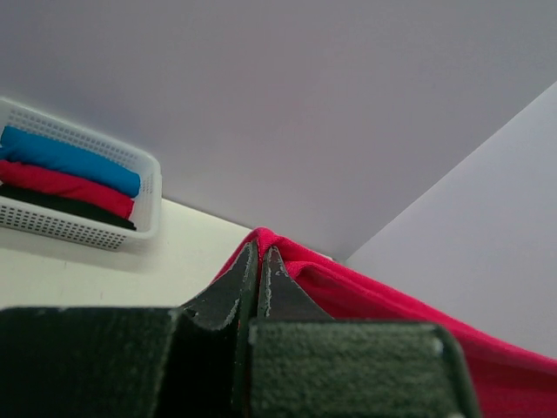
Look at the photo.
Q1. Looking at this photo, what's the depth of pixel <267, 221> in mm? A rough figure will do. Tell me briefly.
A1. From the viewpoint of this photo, pixel <267, 221> is 1037 mm away.

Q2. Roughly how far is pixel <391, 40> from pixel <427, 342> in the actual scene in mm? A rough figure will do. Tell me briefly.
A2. As the crow flies, pixel <391, 40> to pixel <427, 342> is 797 mm.

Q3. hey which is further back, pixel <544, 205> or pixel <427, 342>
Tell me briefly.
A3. Between pixel <427, 342> and pixel <544, 205>, the one that lies farther from the camera is pixel <544, 205>.

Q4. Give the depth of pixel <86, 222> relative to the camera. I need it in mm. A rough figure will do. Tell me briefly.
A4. Seen from the camera, pixel <86, 222> lies at a depth of 587 mm.

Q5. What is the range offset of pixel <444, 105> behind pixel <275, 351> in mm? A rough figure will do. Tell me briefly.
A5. Along the optical axis, pixel <444, 105> is offset behind pixel <275, 351> by 817 mm.

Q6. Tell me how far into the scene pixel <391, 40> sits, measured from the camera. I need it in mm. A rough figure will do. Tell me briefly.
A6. From where the picture was taken, pixel <391, 40> is about 703 mm away.

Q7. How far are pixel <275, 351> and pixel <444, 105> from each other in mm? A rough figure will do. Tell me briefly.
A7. The estimated distance from pixel <444, 105> to pixel <275, 351> is 959 mm.

